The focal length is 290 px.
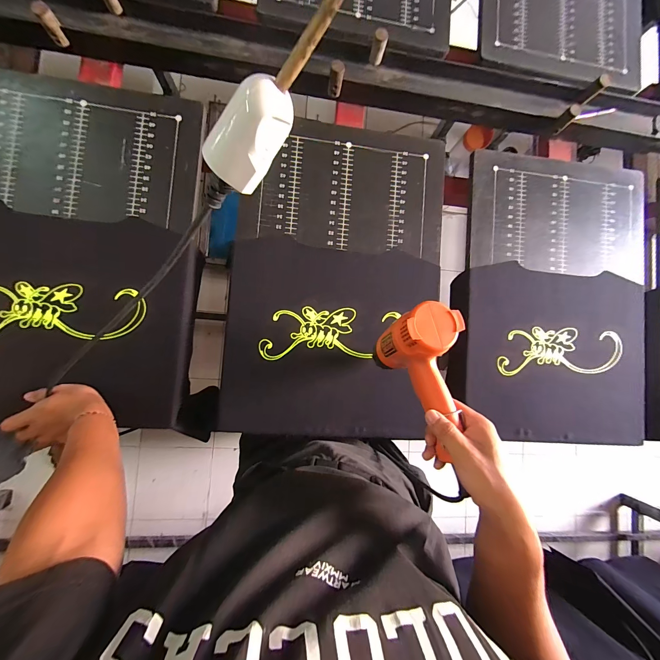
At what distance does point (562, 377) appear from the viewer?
61.7cm

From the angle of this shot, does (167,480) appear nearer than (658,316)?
No

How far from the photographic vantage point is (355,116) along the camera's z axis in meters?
0.606

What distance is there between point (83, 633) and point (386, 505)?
300 mm

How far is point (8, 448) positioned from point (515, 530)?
1.153m

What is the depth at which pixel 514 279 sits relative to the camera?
590mm

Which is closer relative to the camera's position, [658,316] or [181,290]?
[181,290]

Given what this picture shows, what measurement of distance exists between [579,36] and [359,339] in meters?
0.895

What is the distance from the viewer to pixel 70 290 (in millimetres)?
502

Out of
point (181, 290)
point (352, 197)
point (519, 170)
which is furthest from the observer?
point (519, 170)

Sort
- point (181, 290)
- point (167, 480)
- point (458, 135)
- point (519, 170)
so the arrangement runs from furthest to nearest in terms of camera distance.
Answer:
point (458, 135), point (167, 480), point (519, 170), point (181, 290)

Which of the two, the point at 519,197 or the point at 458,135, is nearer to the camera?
the point at 519,197

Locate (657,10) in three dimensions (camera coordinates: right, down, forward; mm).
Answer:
(807, -787, 722)

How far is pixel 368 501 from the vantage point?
36.4 cm

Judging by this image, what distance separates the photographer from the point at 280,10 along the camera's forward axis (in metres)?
0.583

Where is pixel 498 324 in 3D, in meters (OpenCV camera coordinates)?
(0.345, -0.013, 0.600)

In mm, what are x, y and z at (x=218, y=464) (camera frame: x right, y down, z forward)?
(-541, 652, 1420)

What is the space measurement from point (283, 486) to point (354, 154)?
23.39 inches

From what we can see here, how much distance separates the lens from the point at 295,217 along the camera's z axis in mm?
558

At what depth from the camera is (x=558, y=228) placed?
635 mm

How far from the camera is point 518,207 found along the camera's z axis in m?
0.629

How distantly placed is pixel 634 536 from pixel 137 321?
2.556 meters

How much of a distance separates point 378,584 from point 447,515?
0.587 meters
